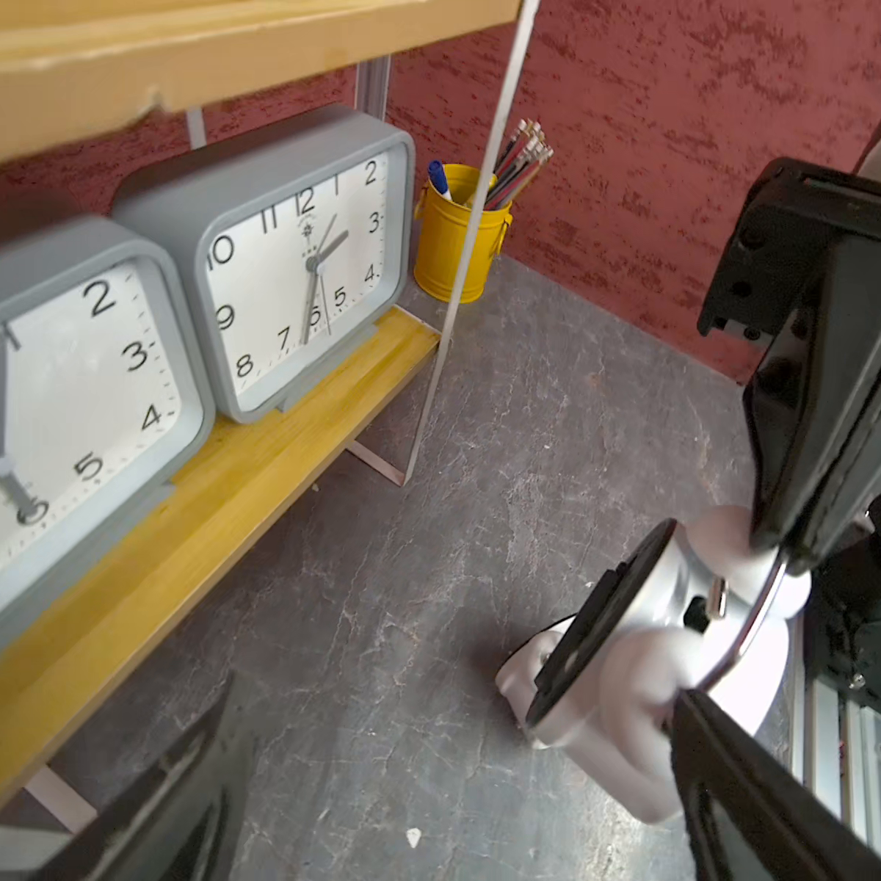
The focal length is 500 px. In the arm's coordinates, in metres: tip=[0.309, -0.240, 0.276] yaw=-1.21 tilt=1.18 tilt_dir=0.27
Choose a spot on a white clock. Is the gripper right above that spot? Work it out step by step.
White clock: at (639, 670)
Where the gripper would land: (359, 827)
Offset right in the picture ≈ 0.050 m
Offset up in the picture ≈ 0.015 m
Picture right, in the arm's axes = (cos(yaw), sin(yaw)) = (cos(-1.21), sin(-1.21)) = (0.353, -0.936)
Picture up, in the arm's axes = (-sin(yaw), cos(yaw)) = (0.936, 0.353)
Move = offset right × picture right + offset up × picture up = 0.050 × (0.353, -0.936) + 0.015 × (0.936, 0.353) = (0.032, -0.042) m
Goal = tip + move = (0.309, -0.240) + (0.032, -0.042) = (0.341, -0.282) m
Distance to move = √(0.032² + (-0.042)²) = 0.053 m
Lined up (within 0.02 m)? 0.053 ≥ 0.02, so no
